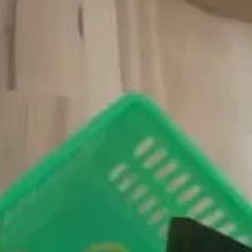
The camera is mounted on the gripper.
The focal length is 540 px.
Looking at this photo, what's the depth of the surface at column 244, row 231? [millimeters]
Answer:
231 mm.
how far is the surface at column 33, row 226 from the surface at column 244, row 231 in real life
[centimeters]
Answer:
9.0 cm.
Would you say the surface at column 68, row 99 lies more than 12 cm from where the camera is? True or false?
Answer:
True.
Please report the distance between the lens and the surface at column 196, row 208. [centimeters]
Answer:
24.0 cm.
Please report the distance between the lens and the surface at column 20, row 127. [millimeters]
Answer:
266 mm.
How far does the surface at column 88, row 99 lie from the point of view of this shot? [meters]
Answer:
0.288 m.
